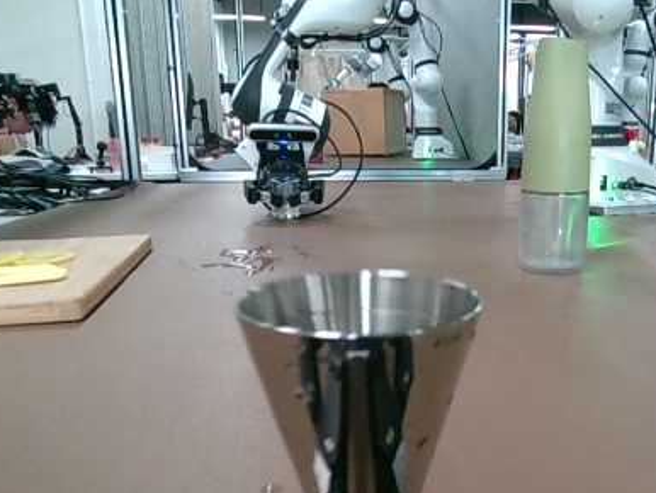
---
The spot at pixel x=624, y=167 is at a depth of 1119mm.
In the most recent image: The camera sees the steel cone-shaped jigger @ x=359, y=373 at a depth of 109mm.
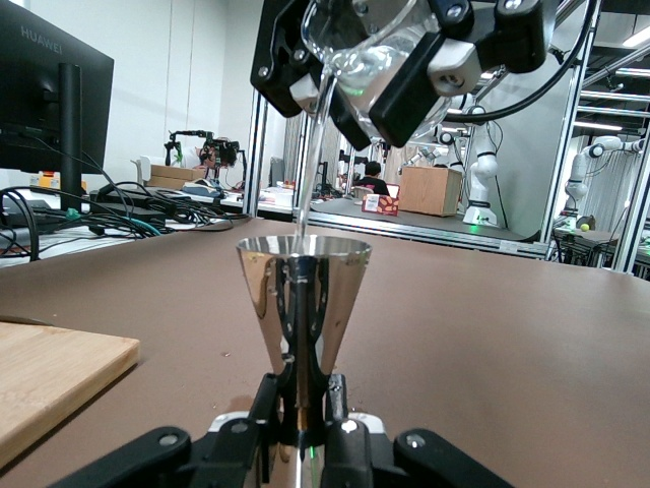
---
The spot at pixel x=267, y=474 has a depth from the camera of 129mm.
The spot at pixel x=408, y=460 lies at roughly 103mm from the camera.
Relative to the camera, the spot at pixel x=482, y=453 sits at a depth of 255mm.
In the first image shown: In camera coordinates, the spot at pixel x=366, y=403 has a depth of 111mm.
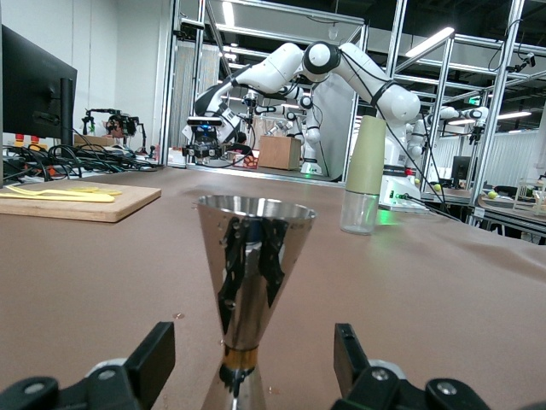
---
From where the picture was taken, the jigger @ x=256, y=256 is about 112mm away.
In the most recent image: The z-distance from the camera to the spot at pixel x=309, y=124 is 3151mm.
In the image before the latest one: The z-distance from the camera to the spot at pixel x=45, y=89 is 840mm.
